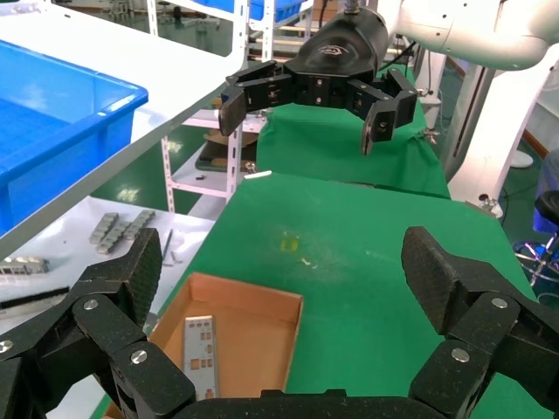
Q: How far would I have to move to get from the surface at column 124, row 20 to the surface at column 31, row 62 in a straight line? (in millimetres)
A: 5794 mm
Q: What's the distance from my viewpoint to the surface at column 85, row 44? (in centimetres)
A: 68.4 cm
